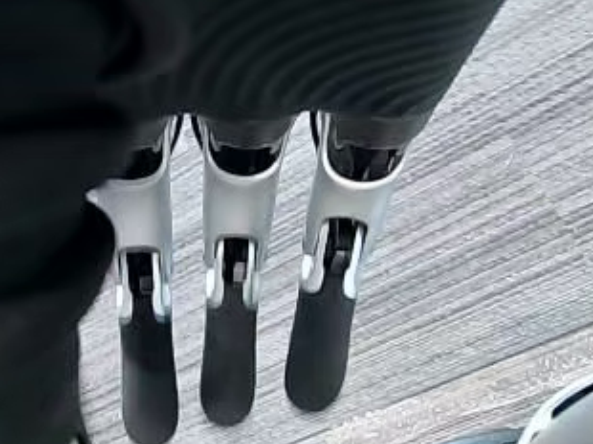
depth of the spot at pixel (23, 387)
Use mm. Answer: It's 56 millimetres away.
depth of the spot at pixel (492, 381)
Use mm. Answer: It's 569 millimetres away.
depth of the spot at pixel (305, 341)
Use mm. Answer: It's 137 millimetres away.
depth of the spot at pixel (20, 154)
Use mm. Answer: It's 47 millimetres away.
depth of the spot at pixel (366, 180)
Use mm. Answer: It's 121 millimetres away.
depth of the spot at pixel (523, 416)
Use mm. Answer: It's 553 millimetres away.
